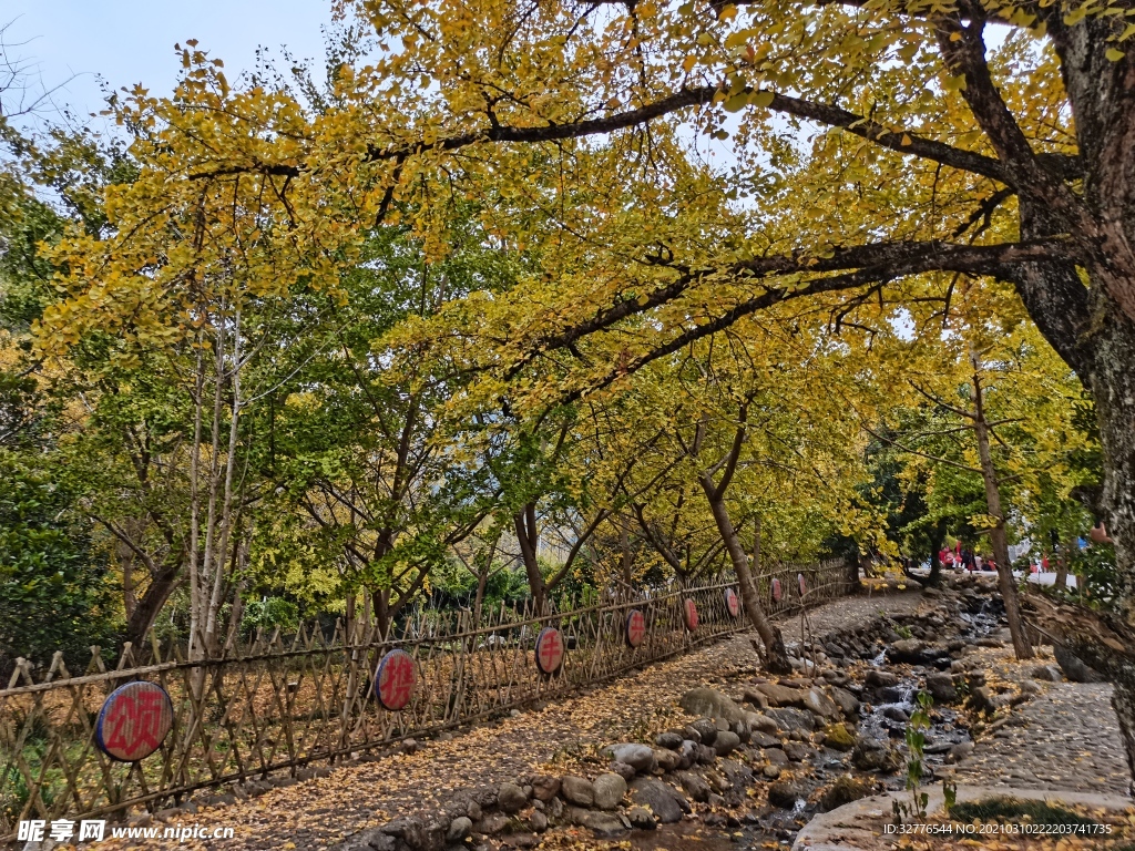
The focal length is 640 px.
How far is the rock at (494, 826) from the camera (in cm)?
522.3
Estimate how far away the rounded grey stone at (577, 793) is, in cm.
585.0
